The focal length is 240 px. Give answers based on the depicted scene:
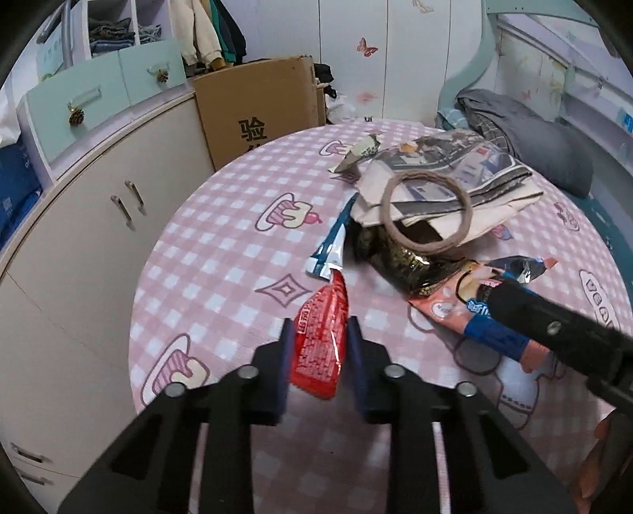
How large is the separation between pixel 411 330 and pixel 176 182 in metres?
0.894

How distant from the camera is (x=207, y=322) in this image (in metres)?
0.138

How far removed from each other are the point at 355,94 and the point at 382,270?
5.108 feet

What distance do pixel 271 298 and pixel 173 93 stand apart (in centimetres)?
106.7

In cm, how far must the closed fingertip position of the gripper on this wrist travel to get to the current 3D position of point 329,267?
4.0

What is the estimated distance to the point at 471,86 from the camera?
3.372ft

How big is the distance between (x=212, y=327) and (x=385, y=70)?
164.2 cm

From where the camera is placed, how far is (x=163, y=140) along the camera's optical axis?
61.8 cm

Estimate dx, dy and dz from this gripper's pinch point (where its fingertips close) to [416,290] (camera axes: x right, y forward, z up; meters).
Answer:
(0.059, 0.006, 0.019)

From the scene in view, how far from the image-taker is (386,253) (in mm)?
148

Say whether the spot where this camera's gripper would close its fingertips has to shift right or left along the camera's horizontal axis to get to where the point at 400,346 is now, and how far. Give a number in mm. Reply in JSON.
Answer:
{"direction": "right", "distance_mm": 45}

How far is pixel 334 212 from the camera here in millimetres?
200

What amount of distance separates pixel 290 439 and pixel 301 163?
0.265 meters

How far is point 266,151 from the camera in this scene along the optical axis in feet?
0.972

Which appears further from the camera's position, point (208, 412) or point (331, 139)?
point (331, 139)

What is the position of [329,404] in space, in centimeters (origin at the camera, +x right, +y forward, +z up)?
(0.5, 10.5, -6.9)

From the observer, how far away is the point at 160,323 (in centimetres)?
13.7

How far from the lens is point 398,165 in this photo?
6.28 inches

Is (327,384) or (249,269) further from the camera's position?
(249,269)

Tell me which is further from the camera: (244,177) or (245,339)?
(244,177)

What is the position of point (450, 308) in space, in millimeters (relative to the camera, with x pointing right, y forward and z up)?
(75, 123, -25)

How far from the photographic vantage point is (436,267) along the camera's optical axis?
13.6cm

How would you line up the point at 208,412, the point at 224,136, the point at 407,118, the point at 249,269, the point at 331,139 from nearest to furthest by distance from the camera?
the point at 208,412 → the point at 249,269 → the point at 331,139 → the point at 224,136 → the point at 407,118

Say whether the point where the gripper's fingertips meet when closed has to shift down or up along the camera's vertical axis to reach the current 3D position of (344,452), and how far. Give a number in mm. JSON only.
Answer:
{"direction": "down", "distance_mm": 53}

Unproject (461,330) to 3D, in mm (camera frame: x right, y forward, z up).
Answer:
(77, 111, -36)

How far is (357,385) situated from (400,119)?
1715 mm

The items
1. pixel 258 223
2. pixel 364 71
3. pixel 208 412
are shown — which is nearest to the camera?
pixel 208 412
